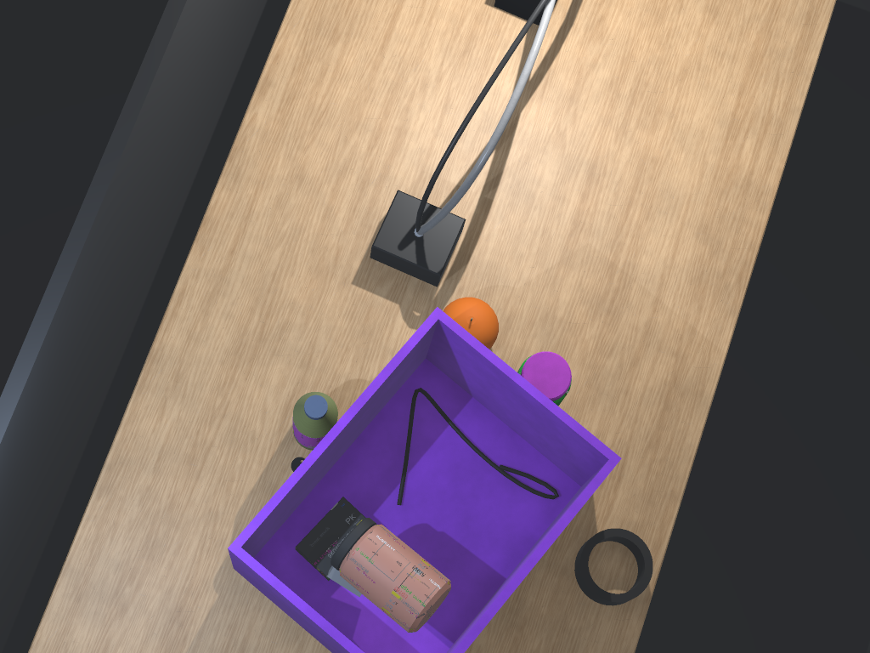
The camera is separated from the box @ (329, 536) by 2.32 meters.
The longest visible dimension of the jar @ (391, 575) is 0.15 meters.
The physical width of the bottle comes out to 0.06 meters.
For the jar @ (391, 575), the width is 0.08 meters.
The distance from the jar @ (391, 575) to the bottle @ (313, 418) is 0.22 meters.
